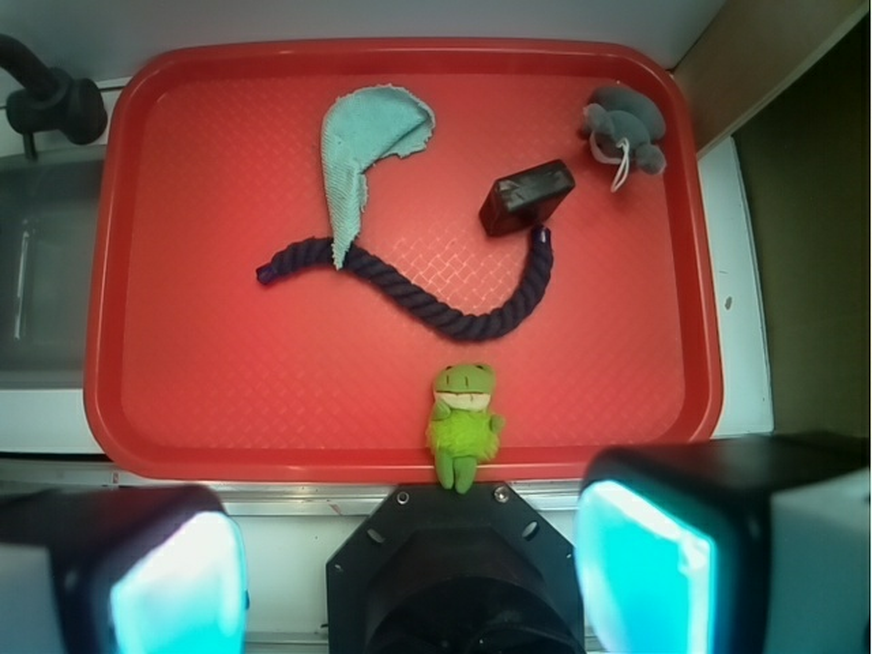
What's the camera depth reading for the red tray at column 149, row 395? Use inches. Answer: 11.4
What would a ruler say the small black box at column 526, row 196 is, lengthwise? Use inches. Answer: 2.5
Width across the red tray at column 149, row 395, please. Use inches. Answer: 16.2
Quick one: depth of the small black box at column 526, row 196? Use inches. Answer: 10.6
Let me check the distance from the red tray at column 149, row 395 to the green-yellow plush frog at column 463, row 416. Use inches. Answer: 8.1
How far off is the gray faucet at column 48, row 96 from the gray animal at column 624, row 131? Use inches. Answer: 15.2
